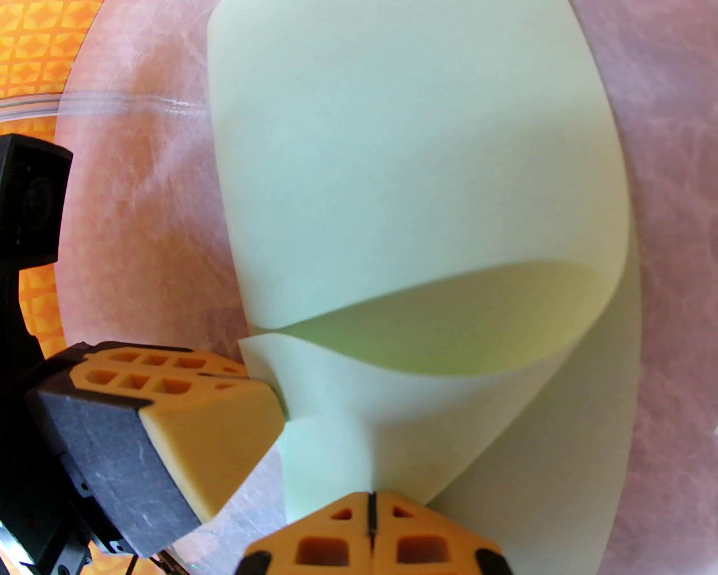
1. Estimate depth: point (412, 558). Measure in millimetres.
72
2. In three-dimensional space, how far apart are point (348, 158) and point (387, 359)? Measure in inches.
1.7
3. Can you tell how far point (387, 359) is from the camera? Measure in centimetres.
8.0
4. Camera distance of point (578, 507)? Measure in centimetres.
6.0
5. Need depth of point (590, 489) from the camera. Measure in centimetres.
5.8
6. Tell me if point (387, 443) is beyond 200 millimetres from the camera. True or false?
false
